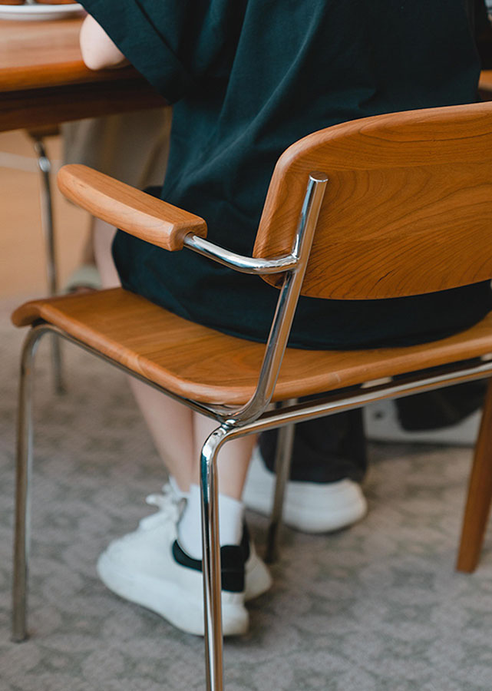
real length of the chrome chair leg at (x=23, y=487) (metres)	0.42
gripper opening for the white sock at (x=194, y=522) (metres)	0.09
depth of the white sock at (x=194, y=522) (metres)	1.75
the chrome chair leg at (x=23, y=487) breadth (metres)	0.02
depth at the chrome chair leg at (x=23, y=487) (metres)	1.72
